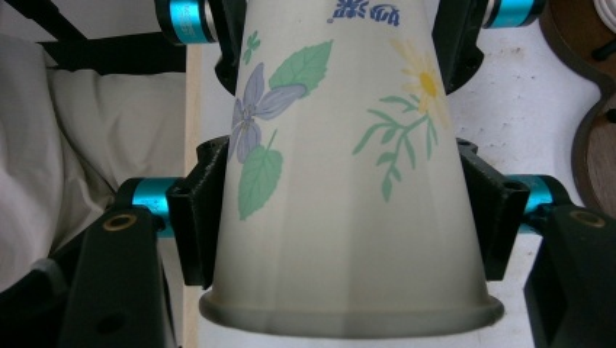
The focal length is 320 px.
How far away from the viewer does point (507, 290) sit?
7.10 inches

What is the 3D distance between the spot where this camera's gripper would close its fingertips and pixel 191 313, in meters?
0.14

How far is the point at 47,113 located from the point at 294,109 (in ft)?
1.36

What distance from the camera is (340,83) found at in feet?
0.20

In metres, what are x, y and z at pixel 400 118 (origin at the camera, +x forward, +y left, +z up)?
(0.060, -0.018, 0.011)

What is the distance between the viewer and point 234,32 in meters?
0.09

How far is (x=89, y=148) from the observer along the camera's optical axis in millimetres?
364

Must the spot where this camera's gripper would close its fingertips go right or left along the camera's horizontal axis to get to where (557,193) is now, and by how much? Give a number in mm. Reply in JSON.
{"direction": "right", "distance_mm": 48}

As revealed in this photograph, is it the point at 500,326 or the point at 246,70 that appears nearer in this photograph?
the point at 246,70

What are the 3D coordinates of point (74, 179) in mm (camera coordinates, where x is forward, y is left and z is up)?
(345, 256, -6)

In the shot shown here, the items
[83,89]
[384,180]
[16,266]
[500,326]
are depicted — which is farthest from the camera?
[83,89]

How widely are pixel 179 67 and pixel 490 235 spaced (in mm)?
462

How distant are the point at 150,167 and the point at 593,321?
386mm

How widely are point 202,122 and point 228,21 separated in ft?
0.44

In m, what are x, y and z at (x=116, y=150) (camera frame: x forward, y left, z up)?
(0.362, 0.219, 0.027)

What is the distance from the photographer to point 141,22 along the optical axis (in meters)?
0.95

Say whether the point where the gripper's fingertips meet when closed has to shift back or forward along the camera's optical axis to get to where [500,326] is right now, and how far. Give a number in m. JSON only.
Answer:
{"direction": "forward", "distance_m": 0.066}

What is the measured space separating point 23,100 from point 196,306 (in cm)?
32.7

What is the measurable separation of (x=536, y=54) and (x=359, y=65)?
0.20 m

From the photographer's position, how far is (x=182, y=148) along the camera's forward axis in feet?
1.18

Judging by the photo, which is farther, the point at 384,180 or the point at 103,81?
the point at 103,81

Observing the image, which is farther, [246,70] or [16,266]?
[16,266]

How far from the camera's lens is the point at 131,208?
2.82 inches

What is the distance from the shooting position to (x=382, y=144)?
0.06 metres

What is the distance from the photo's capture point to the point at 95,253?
2.23 inches

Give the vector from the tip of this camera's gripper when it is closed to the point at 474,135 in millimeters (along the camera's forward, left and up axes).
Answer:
(83, -95, 30)

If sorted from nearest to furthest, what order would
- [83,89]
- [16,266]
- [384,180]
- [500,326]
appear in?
[384,180]
[500,326]
[16,266]
[83,89]
